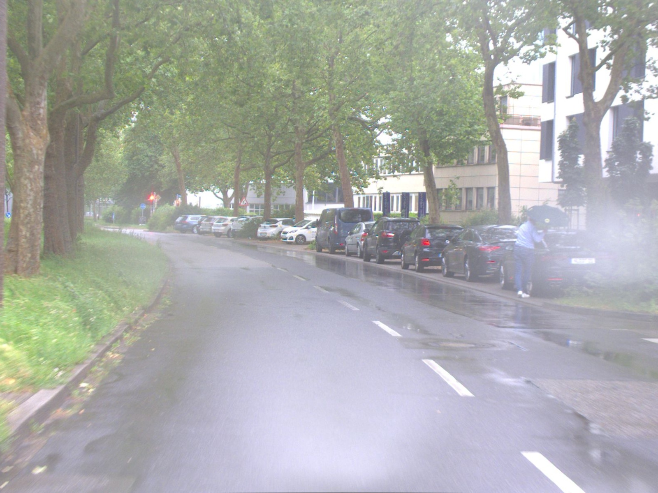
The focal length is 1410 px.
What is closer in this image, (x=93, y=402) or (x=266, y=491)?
(x=266, y=491)

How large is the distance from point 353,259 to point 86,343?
46.4 metres

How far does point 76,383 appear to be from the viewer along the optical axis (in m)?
12.0

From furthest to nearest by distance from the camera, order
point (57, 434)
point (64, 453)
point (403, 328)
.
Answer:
point (403, 328)
point (57, 434)
point (64, 453)

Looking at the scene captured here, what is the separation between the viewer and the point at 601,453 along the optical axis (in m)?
9.36

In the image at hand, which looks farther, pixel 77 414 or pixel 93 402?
pixel 93 402

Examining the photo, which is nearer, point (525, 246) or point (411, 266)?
point (525, 246)

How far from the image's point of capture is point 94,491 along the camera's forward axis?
8.02 metres

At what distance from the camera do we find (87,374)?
41.6 feet

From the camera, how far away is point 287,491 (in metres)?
7.99

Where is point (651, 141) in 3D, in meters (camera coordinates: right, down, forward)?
(12.25, -3.98, 53.54)

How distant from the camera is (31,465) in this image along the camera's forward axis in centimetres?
870

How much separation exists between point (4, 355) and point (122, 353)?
3.45 metres

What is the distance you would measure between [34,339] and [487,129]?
4224 centimetres

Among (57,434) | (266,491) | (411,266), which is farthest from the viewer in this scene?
(411,266)

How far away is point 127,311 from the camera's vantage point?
19289 mm

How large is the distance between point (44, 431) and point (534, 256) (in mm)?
19463

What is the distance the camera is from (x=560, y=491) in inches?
317

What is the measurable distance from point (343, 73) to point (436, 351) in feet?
174

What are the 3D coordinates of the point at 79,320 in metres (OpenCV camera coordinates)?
(-2.82, 0.83, 15.91)

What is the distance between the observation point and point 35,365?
11764 millimetres

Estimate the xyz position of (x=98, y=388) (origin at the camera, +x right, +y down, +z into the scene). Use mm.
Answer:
(-2058, 1261, 12567)

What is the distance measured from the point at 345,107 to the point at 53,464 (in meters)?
60.3
